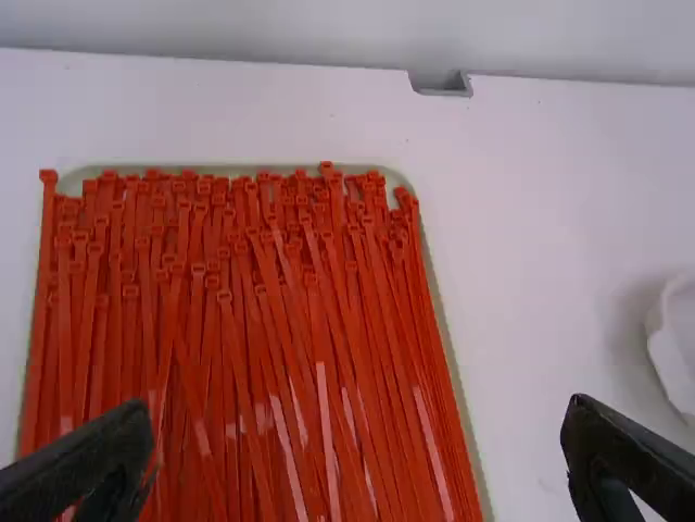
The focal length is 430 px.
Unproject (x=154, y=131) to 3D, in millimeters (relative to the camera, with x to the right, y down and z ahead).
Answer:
(-156, -104, 326)

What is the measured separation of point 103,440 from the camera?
76 millimetres

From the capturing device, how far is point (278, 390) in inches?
10.31

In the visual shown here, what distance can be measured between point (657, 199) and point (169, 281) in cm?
46.3

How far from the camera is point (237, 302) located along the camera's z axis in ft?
0.906

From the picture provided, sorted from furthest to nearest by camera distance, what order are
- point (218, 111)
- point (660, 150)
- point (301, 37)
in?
point (660, 150) → point (301, 37) → point (218, 111)

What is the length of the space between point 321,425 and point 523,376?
0.158 metres

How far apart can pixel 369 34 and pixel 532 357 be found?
321 mm

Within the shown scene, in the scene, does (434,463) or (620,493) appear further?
(434,463)

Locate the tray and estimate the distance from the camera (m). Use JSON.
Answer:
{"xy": [429, 282], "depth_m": 0.324}

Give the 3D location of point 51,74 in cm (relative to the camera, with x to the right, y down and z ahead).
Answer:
(-23.6, -14.7, 32.4)

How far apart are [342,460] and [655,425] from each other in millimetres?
250

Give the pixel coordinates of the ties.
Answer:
[239,325]

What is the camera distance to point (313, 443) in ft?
0.831

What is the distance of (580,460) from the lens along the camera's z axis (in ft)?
0.287

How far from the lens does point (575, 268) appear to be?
0.369 meters

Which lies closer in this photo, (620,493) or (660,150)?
(620,493)

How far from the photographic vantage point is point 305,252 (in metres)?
0.303

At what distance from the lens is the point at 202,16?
35.3 cm
